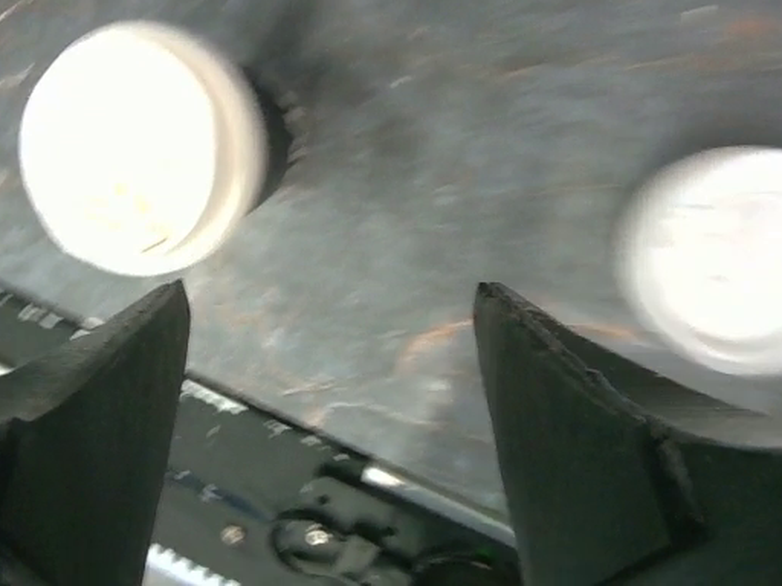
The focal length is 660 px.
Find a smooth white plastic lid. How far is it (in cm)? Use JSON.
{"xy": [765, 246], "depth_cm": 26.7}
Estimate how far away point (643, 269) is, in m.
0.274
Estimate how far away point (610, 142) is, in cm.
30.8
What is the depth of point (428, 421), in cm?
35.4
